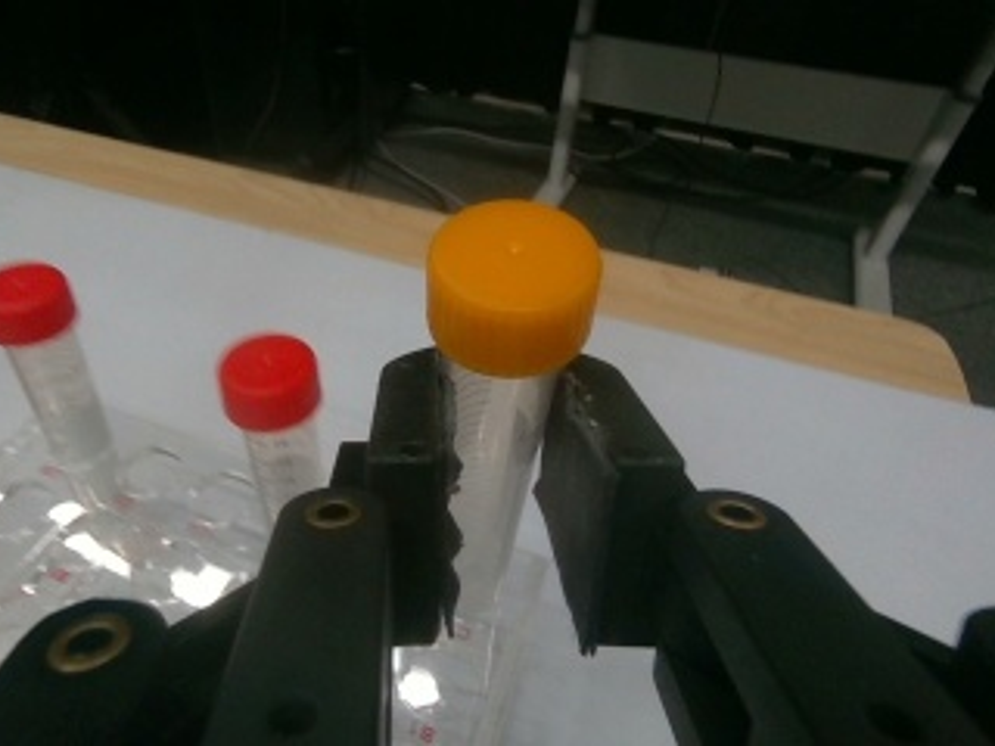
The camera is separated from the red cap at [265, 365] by 0.139 meters.
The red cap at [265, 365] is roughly 0.019 meters across.
